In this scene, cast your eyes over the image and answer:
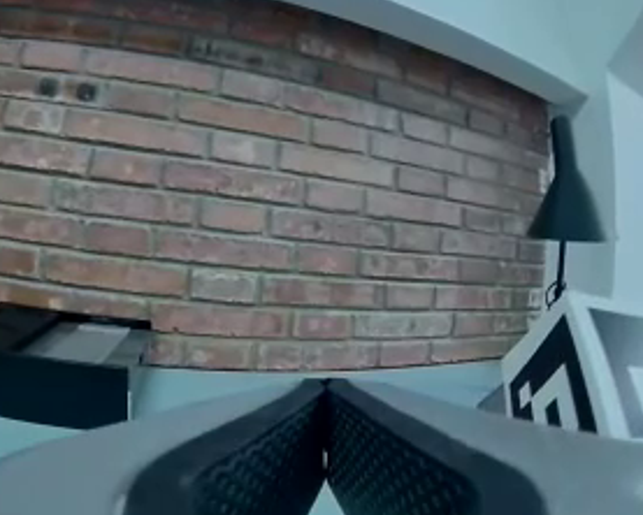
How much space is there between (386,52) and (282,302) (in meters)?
0.553

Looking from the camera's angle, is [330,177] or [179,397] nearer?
[179,397]

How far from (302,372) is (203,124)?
0.477m

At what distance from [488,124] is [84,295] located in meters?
0.907

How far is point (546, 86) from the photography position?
0.691 meters

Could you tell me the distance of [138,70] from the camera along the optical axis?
1.665 ft

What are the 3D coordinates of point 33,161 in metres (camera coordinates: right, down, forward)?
(-0.472, -0.144, 0.468)

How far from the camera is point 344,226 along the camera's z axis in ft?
2.125

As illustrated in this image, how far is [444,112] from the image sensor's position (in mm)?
706

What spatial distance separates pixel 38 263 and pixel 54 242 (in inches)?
1.74

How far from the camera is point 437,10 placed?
1.755ft

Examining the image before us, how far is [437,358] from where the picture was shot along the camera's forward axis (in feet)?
2.420

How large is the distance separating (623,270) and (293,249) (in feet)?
2.456

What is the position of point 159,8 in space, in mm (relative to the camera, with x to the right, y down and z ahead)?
(-299, -440, 504)

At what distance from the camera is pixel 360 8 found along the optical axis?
1.738ft

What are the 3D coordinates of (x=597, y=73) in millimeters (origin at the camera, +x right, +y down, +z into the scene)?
(679, -435, 642)

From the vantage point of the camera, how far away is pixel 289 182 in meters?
0.608

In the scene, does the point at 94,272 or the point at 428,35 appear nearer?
the point at 94,272

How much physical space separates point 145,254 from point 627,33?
44.48 inches

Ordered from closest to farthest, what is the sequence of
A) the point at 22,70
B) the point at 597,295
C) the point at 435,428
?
the point at 435,428 → the point at 22,70 → the point at 597,295

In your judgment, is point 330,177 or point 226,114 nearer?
point 226,114

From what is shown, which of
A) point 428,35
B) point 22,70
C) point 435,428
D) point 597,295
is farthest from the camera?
point 597,295

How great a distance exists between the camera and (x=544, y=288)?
0.842 meters
